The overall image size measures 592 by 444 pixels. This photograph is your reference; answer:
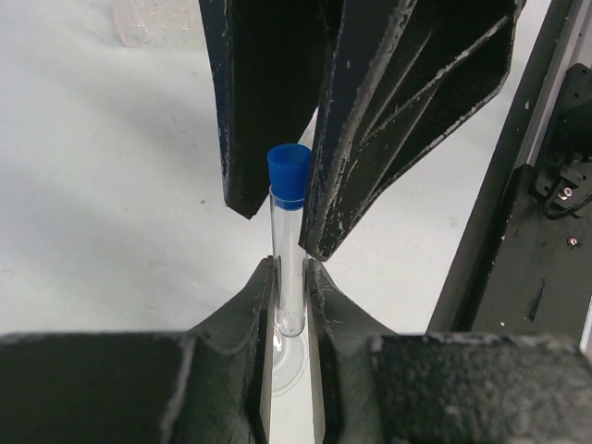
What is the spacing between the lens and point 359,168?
0.102 m

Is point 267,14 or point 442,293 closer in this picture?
point 267,14

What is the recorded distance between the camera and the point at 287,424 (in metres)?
0.309

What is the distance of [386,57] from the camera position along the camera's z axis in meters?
0.077

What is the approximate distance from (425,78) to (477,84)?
0.019 m

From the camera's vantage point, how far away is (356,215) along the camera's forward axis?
0.361 feet

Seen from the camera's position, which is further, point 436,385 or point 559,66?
point 559,66

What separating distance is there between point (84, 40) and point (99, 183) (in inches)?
5.77

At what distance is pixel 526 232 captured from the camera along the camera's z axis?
39.0 centimetres

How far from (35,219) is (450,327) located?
0.392 m

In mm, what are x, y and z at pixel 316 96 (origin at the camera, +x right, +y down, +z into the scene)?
(7, -48, 135)

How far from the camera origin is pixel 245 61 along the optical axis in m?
0.104

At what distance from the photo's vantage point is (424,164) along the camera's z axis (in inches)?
15.36

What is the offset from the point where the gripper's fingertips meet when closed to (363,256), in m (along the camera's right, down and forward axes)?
(0.065, 0.013, 0.205)

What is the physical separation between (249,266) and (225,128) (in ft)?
0.758

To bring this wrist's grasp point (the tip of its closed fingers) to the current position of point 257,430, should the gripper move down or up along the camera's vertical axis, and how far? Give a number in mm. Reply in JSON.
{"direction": "down", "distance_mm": 26}

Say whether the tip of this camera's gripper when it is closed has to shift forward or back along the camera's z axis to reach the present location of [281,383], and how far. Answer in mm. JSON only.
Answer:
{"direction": "forward", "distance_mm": 165}

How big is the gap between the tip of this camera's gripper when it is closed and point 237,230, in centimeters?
19.5

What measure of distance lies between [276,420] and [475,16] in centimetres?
31.6

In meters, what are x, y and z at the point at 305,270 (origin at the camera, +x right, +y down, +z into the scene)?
(0.002, 0.017, 0.132)

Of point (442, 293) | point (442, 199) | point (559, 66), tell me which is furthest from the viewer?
point (559, 66)

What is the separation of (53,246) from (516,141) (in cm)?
50.2

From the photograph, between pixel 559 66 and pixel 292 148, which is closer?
pixel 292 148

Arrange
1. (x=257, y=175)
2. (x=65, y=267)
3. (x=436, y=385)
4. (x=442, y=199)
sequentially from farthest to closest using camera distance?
(x=442, y=199)
(x=65, y=267)
(x=257, y=175)
(x=436, y=385)

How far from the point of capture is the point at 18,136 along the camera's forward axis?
1.036ft

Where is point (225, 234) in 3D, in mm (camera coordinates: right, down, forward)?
(-68, 9, 333)

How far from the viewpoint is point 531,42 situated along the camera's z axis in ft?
1.514
